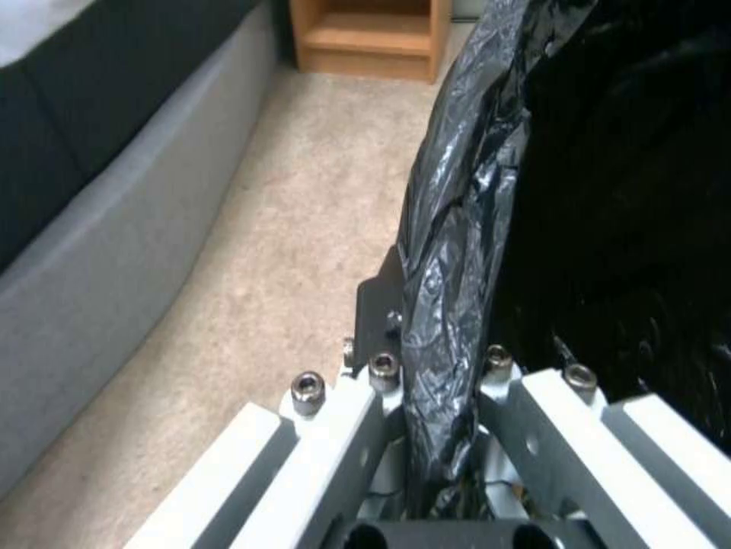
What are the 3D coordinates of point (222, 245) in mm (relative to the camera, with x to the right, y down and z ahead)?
(-258, -47, 672)

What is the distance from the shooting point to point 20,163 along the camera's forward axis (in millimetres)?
385

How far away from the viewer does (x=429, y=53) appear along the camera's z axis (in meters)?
0.94

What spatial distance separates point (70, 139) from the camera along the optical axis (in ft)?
1.43

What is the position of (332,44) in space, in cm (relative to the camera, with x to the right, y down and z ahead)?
(-8.9, -47.9, 100.6)

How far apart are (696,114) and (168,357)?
1.943 feet

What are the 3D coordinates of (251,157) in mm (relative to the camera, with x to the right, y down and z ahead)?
(-255, -206, 834)

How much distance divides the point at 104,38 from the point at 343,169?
0.43 meters

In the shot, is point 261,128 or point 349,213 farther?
point 261,128

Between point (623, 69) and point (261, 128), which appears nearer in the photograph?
point (623, 69)

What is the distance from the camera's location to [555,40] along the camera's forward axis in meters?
0.12

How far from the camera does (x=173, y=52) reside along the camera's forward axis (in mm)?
586

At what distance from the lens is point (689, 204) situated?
175mm

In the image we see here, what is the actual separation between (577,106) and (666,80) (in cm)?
3.7

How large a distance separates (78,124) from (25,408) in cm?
25.8

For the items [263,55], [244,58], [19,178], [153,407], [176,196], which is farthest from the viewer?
[263,55]

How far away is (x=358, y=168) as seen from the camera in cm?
78.2

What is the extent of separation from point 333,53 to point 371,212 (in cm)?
50.2

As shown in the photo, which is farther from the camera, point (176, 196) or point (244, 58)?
point (244, 58)

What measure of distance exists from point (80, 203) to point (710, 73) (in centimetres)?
57.3

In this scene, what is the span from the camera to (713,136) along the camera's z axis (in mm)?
156

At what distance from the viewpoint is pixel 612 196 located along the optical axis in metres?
0.19

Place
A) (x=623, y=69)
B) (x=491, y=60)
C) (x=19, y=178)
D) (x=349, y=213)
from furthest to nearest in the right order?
1. (x=349, y=213)
2. (x=19, y=178)
3. (x=623, y=69)
4. (x=491, y=60)
